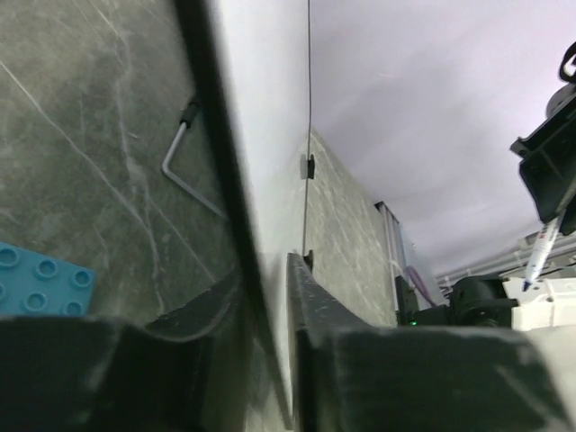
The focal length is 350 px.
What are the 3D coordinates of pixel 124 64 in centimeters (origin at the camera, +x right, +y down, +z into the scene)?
(-13.6, -12.9, 29.2)

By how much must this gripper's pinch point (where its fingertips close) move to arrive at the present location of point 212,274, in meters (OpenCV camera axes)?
(-0.052, 0.026, 0.125)

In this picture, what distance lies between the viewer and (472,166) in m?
0.684

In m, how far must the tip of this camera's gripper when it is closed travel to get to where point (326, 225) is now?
0.338

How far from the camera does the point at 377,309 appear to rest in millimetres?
506

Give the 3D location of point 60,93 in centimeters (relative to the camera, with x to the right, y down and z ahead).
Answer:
(-15.0, -8.3, 23.1)

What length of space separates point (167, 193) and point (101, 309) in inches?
4.08

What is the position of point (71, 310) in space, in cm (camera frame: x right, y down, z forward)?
(-10.1, 4.3, 16.3)

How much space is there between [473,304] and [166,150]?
44.6cm

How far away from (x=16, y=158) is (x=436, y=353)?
231 mm

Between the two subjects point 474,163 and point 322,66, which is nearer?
point 322,66

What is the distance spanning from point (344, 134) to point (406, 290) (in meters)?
0.304

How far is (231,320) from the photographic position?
0.273 feet

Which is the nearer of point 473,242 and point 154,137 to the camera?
point 154,137

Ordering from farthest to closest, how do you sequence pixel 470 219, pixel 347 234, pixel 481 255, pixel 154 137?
pixel 481 255
pixel 470 219
pixel 347 234
pixel 154 137

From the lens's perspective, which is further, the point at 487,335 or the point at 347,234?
the point at 347,234

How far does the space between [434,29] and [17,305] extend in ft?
1.995

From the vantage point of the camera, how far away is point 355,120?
64.1 centimetres

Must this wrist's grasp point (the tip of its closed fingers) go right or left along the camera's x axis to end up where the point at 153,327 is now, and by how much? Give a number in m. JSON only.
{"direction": "left", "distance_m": 0.022}

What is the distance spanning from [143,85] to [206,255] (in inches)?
6.17

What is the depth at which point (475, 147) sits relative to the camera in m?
0.657

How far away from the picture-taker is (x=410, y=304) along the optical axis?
596 mm

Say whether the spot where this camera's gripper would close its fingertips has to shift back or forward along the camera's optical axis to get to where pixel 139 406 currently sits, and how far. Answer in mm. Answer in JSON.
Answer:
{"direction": "back", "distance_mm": 108}

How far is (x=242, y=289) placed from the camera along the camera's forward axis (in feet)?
0.342

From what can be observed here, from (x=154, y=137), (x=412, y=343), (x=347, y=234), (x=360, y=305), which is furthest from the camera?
(x=347, y=234)

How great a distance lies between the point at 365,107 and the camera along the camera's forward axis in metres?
0.624

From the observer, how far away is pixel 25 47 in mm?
224
